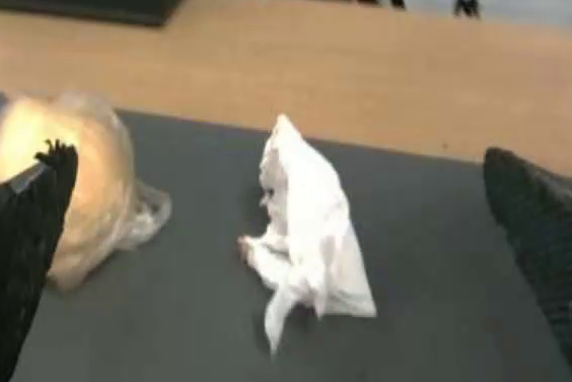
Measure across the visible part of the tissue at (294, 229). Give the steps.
Physical size ~ 5.8 cm
Edges: (238, 246), (350, 213)
Size in the image = sqrt((350 - 238)**2 + (246 - 213)**2) = 117 px
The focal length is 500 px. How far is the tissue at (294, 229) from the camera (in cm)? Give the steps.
Distance from the camera = focal length * physical size / size in the image = 500 * 5.8 / 117 = 24.8 cm
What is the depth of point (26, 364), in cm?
21.5
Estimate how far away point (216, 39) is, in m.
0.478
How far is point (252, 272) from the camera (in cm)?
25.8
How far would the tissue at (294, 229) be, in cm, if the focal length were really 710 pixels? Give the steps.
Distance from the camera = focal length * physical size / size in the image = 710 * 5.8 / 117 = 35.2 cm
